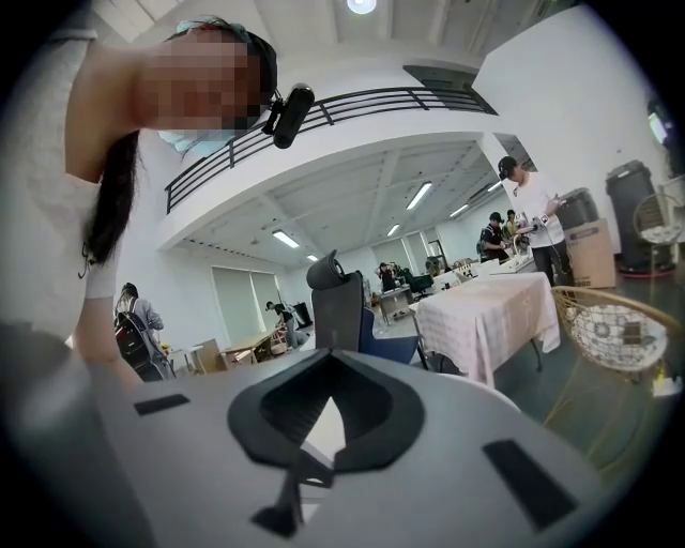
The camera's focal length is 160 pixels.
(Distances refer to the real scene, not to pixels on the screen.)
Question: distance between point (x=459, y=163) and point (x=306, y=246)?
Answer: 4.08 m.

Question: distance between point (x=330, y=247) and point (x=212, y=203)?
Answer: 2.83 m.

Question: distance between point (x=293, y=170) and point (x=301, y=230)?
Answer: 1.97 m.

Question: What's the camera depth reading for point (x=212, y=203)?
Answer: 1.64 m.

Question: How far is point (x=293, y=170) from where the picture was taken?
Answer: 1.60 m.

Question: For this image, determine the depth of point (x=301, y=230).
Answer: 3.54 m.

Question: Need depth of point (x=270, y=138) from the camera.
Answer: 1.83 m.

